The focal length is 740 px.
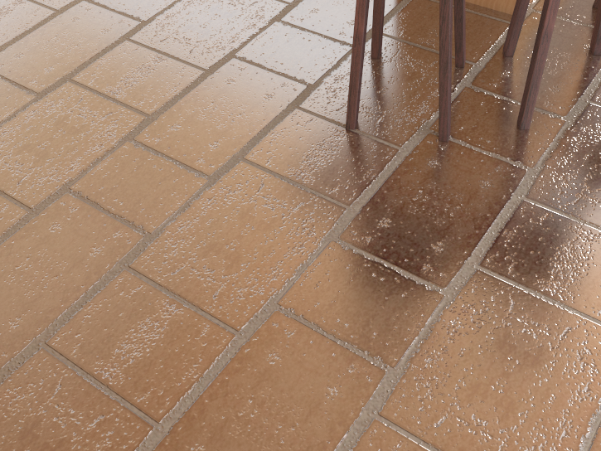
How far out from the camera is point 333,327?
1885 mm

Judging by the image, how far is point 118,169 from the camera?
7.70 feet

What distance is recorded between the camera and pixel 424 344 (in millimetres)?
1832

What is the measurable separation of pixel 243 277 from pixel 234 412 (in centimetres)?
40

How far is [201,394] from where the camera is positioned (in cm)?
179

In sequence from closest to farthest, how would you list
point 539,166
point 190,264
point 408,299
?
point 408,299 < point 190,264 < point 539,166

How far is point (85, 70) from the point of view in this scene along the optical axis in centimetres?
273

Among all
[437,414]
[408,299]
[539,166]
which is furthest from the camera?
[539,166]

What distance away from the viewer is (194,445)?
1.70 meters

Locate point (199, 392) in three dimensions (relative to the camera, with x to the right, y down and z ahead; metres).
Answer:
(-0.24, 0.40, 1.79)

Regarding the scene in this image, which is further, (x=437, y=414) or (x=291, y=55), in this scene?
(x=291, y=55)

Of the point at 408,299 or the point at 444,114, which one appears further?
the point at 444,114

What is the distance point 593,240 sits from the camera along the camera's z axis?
2010 mm

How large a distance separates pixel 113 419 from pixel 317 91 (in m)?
1.31

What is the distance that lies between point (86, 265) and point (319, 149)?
793 mm

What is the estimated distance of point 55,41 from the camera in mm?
2872

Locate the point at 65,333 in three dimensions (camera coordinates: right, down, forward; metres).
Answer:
(-0.61, 0.28, 1.94)

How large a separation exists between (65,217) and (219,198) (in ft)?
1.53

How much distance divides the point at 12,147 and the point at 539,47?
1714 mm

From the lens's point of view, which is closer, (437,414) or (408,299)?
(437,414)

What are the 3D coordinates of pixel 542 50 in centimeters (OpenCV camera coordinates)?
(72, -52, 215)

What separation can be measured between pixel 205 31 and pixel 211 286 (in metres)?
1.25

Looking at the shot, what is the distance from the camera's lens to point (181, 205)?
2220 millimetres
